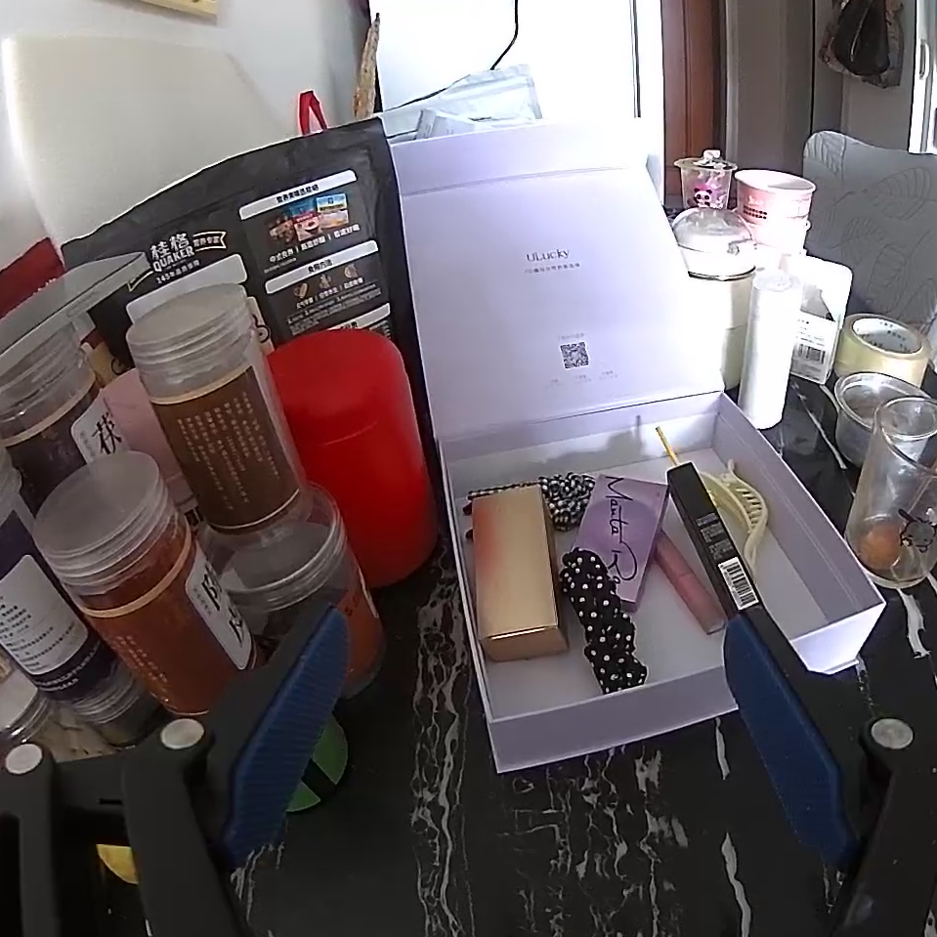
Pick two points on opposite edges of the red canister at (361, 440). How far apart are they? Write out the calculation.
Physical size ≈ 16.4 cm
Endpoints: (324, 332), (407, 574)
Size in the image = √((407 - 324)² + (574 - 332)²) = 256 px
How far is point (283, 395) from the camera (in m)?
0.308
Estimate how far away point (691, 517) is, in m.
0.363
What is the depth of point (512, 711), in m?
0.309
